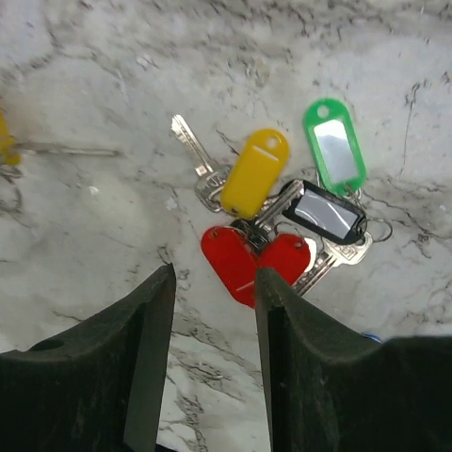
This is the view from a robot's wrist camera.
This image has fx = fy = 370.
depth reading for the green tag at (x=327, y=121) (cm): 18.0
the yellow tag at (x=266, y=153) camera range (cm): 18.4
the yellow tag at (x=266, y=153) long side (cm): 4.6
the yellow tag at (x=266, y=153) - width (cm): 2.1
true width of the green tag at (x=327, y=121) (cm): 2.2
